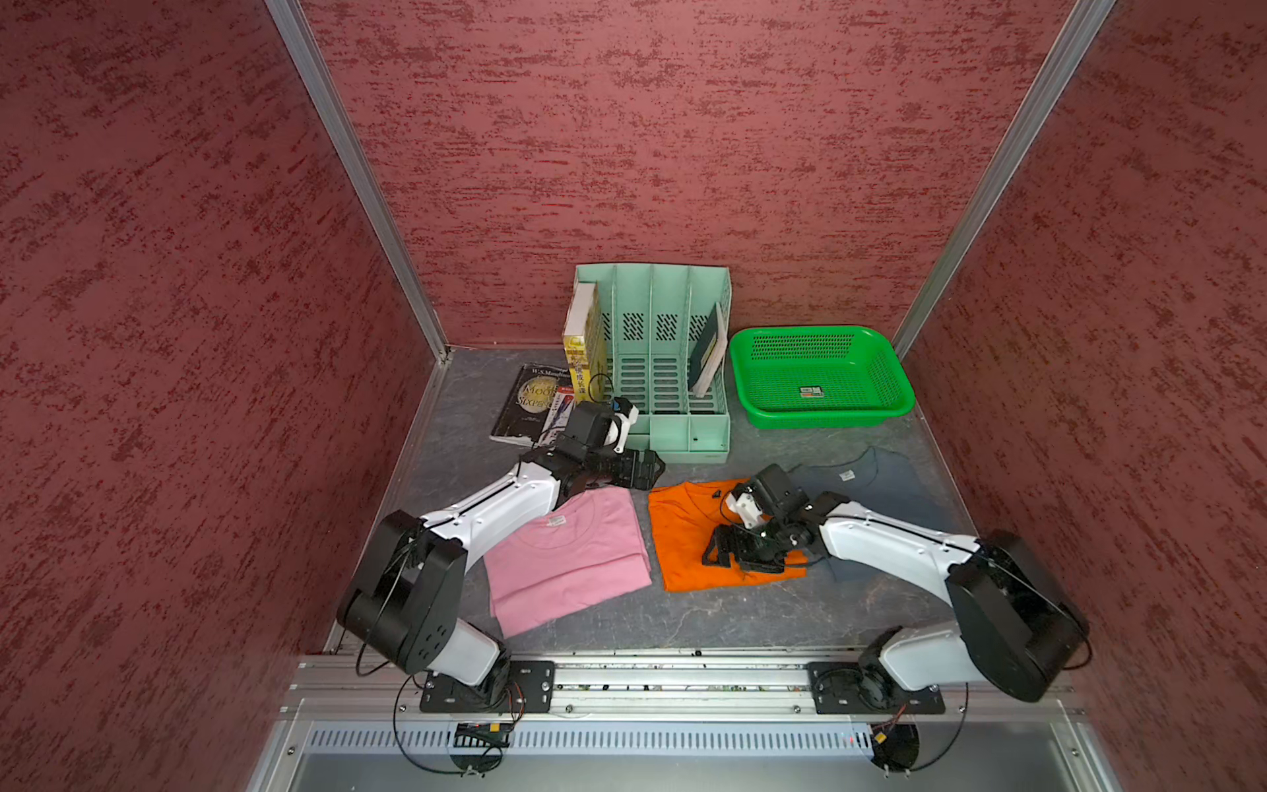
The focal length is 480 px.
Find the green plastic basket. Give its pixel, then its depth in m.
(784, 378), 1.171 m
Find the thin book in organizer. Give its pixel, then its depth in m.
(709, 355), 1.031 m
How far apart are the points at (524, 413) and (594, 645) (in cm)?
50.3
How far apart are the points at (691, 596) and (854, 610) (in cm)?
28.5
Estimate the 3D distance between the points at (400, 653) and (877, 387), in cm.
105.8
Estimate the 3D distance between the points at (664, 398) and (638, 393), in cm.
6.5
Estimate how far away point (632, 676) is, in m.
0.766
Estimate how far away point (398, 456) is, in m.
1.079
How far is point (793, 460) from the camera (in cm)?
102.7
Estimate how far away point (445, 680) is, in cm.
75.5
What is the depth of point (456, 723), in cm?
72.9
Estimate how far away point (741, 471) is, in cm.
101.3
